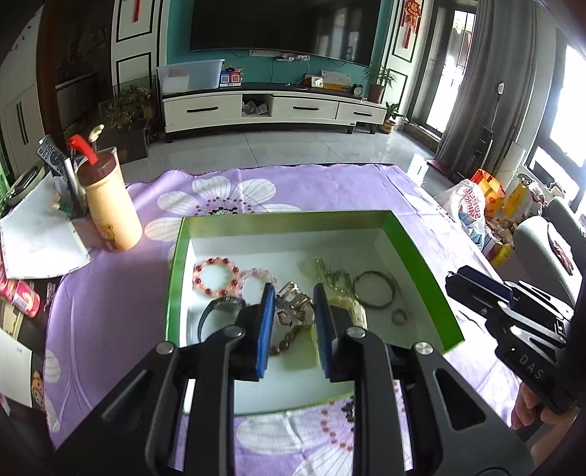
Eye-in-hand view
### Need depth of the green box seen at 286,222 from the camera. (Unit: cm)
27.3 cm

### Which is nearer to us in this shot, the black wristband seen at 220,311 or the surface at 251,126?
the black wristband seen at 220,311

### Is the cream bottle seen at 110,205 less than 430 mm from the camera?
yes

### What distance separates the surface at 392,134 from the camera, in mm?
2313 mm

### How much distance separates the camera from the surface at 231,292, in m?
0.256 m

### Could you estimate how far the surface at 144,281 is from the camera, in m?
0.245 m

